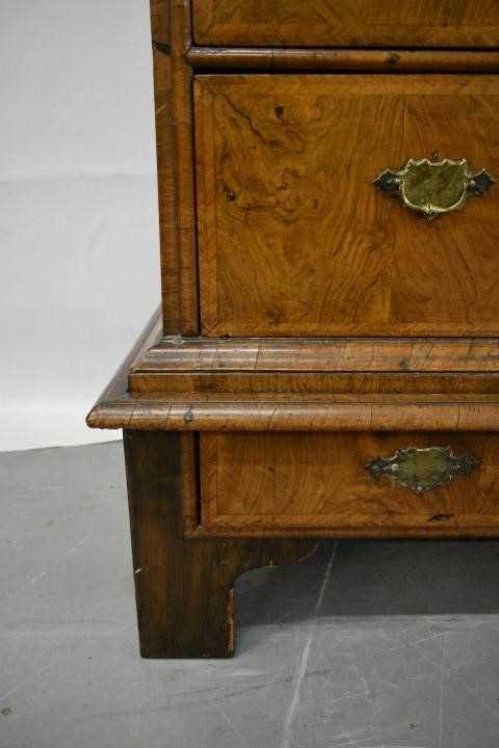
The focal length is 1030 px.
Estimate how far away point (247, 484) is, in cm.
99.3
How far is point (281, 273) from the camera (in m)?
0.950
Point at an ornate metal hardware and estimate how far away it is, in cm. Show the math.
Position in the image: (435, 185)
Endpoints: (376, 186), (494, 182)
Span in pixels = √((494 − 376)² + (186 − 182)²) = 118 px
Actual span ≈ 10.5 cm
Depth = focal length × actual span / span in pixels = 1030 × 10.5 / 118 = 91.7 cm
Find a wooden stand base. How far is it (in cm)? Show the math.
Position in the image: (184, 563)
Endpoints: (145, 432), (215, 657)
Span in pixels = √((215 − 145)² + (657 − 432)²) = 236 px
Actual span ≈ 23.3 cm
Depth = focal length × actual span / span in pixels = 1030 × 23.3 / 236 = 101.7 cm
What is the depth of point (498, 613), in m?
1.131
